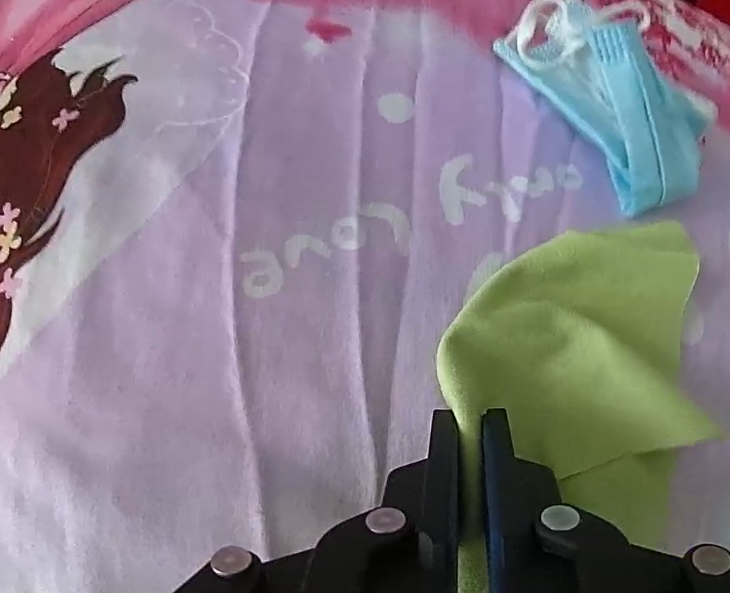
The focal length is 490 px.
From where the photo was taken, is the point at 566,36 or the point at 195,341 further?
the point at 566,36

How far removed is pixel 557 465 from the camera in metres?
0.126

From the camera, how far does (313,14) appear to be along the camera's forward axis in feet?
0.585

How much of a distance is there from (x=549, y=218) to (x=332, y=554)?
132 millimetres

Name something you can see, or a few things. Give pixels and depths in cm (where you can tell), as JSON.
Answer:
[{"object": "blue face mask", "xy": [613, 131]}, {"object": "green cloth", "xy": [567, 348], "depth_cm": 13.4}]

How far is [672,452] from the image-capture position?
130mm

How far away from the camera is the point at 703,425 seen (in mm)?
118

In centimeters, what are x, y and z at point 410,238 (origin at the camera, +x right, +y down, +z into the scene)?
(1.4, -1.8, 15.0)

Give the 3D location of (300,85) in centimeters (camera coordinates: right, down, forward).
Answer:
(-2.6, -7.5, 16.5)

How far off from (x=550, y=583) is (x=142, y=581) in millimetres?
102

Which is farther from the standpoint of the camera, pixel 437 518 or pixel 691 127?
pixel 691 127

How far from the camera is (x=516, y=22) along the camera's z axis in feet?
0.644

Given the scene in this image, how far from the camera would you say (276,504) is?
0.117 m

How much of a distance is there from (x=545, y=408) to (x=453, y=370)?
30mm

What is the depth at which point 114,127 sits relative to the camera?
0.149 meters

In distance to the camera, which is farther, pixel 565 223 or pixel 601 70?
pixel 565 223

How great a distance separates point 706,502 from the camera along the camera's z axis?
12.8cm

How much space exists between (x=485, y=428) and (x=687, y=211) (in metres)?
0.142
